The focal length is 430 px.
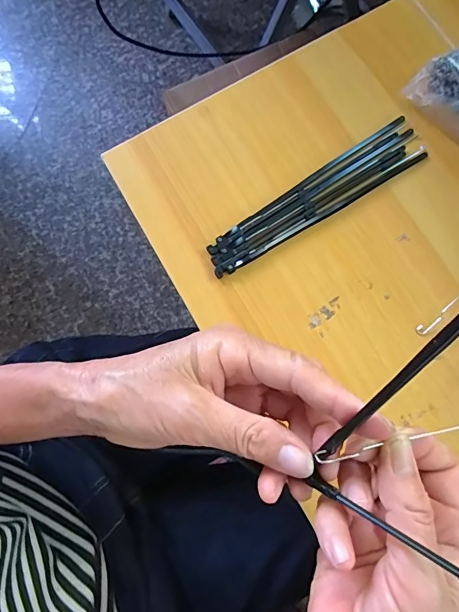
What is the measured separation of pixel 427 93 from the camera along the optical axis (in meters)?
0.338

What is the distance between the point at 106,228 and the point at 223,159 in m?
0.608

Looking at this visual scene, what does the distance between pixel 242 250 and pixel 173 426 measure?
0.534 feet

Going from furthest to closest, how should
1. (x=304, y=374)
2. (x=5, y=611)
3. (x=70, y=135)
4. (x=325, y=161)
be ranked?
(x=70, y=135) → (x=325, y=161) → (x=5, y=611) → (x=304, y=374)

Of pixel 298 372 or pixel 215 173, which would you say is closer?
pixel 298 372

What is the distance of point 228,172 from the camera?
34.1 cm

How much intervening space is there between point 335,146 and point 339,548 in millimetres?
282

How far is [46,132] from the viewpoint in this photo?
93.9 cm

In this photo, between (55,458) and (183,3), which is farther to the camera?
(183,3)

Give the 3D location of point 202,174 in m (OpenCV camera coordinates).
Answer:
(-0.022, -0.104, 0.340)

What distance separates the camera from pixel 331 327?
1.030 feet

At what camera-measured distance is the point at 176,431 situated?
0.200 metres

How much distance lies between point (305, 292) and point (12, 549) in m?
0.253

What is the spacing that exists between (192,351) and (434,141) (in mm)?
270

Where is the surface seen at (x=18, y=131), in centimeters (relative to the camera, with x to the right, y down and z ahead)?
(-46.2, -38.2, 93.9)

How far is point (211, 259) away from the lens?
1.064 feet

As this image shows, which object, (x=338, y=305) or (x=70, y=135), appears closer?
(x=338, y=305)

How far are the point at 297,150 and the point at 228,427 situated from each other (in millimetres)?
238

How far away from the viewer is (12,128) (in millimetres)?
944

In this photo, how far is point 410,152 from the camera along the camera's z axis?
1.106ft

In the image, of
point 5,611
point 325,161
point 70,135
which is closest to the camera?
point 5,611

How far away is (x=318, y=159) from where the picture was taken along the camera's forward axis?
0.337m

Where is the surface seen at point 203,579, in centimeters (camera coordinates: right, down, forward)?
(-2.4, 24.9, 39.0)
